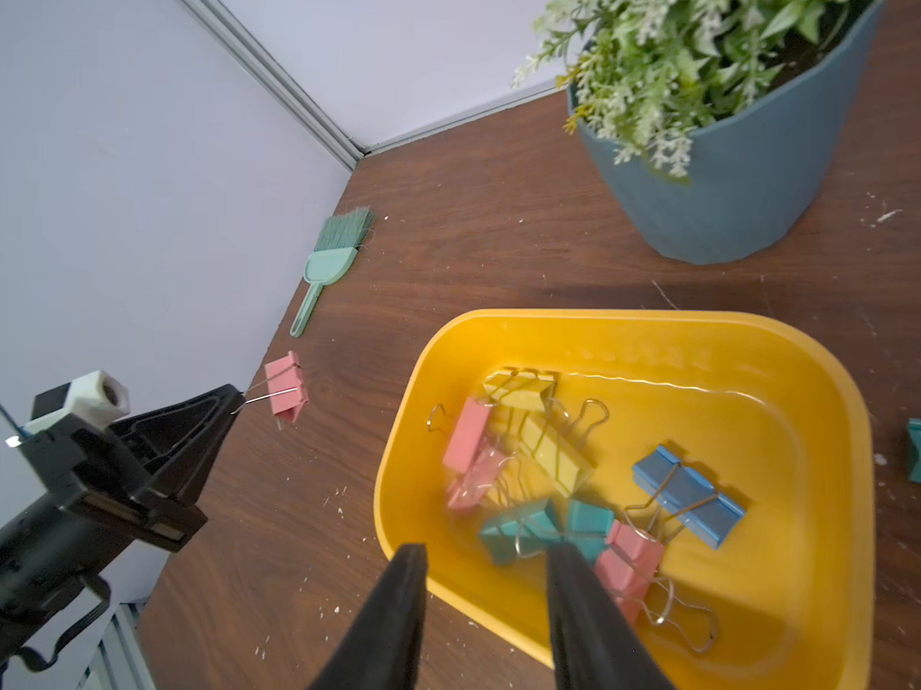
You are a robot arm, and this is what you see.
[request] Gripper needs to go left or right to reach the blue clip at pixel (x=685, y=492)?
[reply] right
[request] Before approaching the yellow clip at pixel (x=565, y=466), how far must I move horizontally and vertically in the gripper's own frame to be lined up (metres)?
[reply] right by 0.060, down by 0.091
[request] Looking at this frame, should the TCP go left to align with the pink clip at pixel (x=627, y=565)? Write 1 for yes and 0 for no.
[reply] 0
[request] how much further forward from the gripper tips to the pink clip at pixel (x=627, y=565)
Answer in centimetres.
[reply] 7.7
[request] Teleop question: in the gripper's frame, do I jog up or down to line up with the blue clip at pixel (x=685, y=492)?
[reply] down
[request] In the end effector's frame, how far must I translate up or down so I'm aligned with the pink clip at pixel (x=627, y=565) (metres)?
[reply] down by 0.104
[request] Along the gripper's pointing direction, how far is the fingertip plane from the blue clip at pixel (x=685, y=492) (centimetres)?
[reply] 9.9
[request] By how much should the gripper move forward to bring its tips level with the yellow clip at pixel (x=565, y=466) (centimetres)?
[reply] 13.2
